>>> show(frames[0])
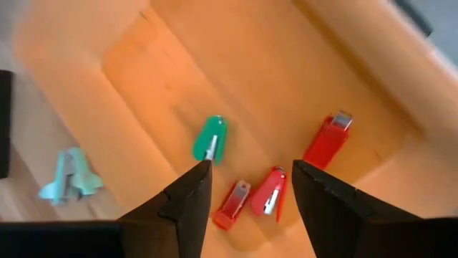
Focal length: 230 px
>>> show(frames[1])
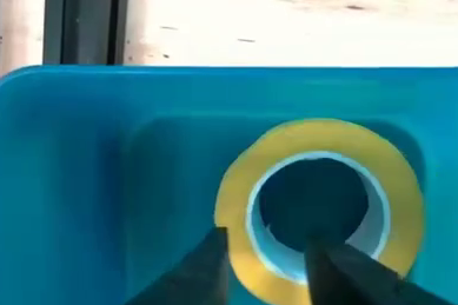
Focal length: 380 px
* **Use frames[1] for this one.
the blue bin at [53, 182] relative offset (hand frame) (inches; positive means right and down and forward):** [-2.4, -0.7, 0.3]
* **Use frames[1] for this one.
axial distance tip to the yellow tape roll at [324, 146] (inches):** 0.4
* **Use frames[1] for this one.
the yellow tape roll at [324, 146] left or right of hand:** right
